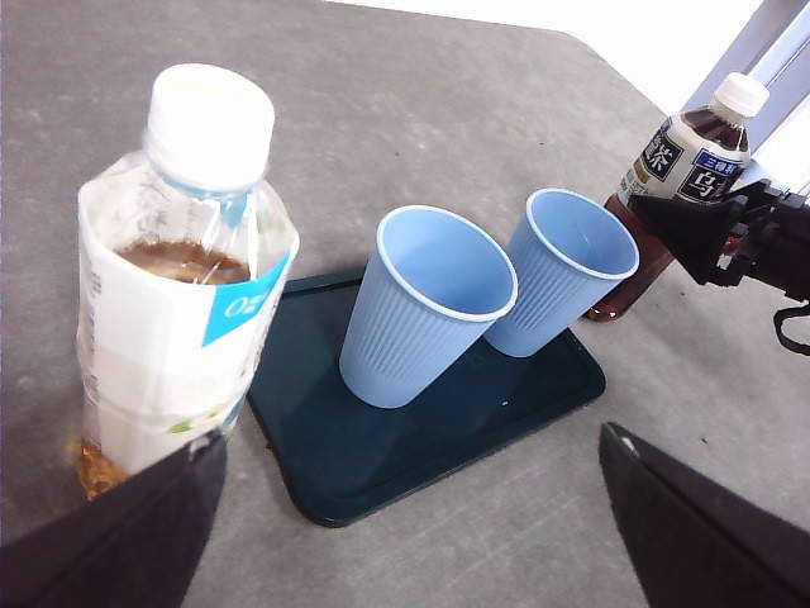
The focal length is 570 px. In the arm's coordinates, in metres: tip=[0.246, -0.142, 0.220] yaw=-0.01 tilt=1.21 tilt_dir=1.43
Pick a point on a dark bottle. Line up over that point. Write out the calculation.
Dark bottle: at (689, 160)
Where the gripper would land: below the picture
Error right in the picture ≈ 0.203 m
Error up in the picture ≈ 0.280 m
Picture right, in the arm's axes = (cos(yaw), sin(yaw)) = (cos(-0.01), sin(-0.01)) = (1.000, -0.010)
Picture up, in the arm's axes = (-sin(yaw), cos(yaw)) = (0.010, 1.000)
Move = error right * picture right + error up * picture up = 0.203 * (1.000, -0.010) + 0.280 * (0.010, 1.000) = (0.206, 0.278) m
New position = tip + move = (0.246, -0.142) + (0.206, 0.278) = (0.452, 0.136) m
Length of the move = sqrt(0.206^2 + 0.278^2) = 0.346 m
Lined up already (within 0.02 m)? 0.346 >= 0.02, so no
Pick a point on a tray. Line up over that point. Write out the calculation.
Tray: at (419, 442)
Where the gripper would land: below the picture
Error right in the picture ≈ 0.068 m
Error up in the picture ≈ 0.136 m
Picture right, in the arm's axes = (cos(yaw), sin(yaw)) = (cos(-0.01), sin(-0.01)) = (1.000, -0.010)
Picture up, in the arm's axes = (-sin(yaw), cos(yaw)) = (0.010, 1.000)
Move = error right * picture right + error up * picture up = 0.068 * (1.000, -0.010) + 0.136 * (0.010, 1.000) = (0.069, 0.135) m
New position = tip + move = (0.246, -0.142) + (0.069, 0.135) = (0.315, -0.007) m
Length of the move = sqrt(0.069^2 + 0.135^2) = 0.152 m
Lined up already (within 0.02 m)? 0.152 >= 0.02, so no
